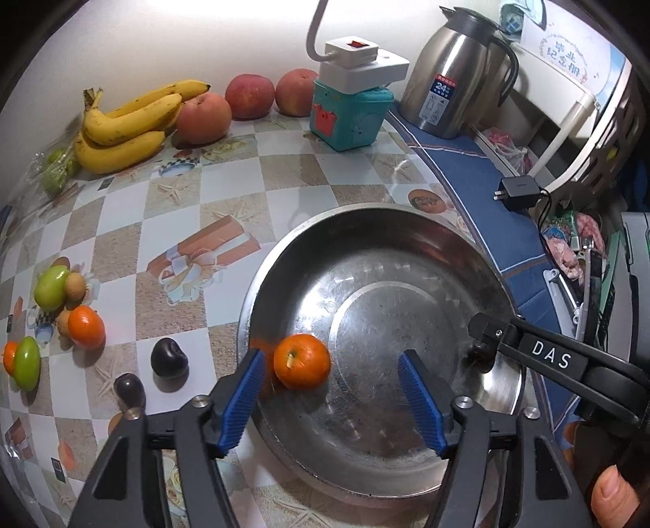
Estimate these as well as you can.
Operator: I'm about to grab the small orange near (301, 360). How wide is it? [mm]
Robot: I'd put it at 36mm.
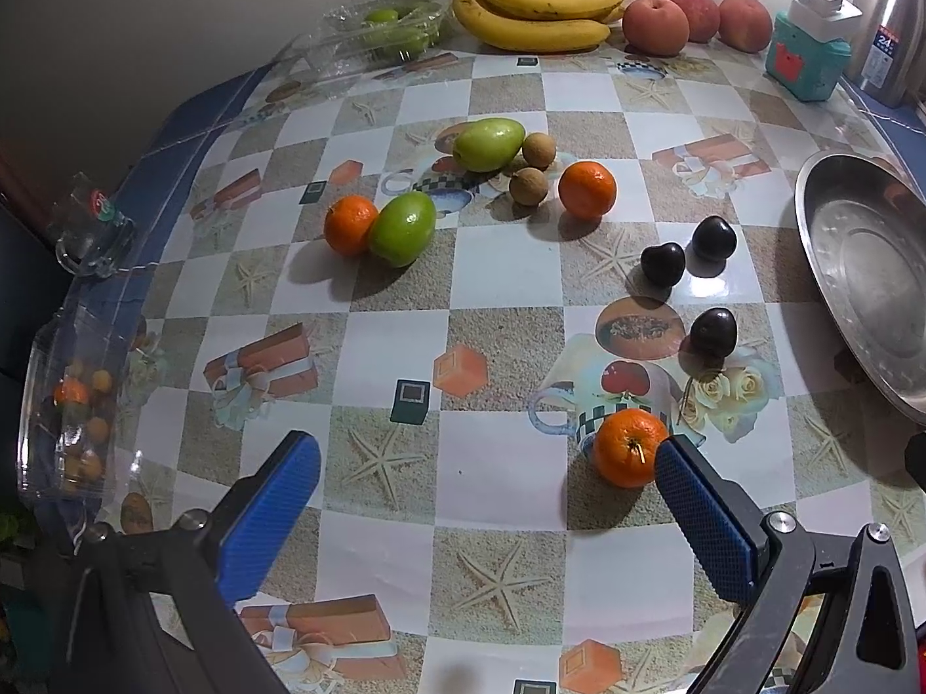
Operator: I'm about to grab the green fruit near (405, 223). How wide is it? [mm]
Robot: I'd put it at 36mm.
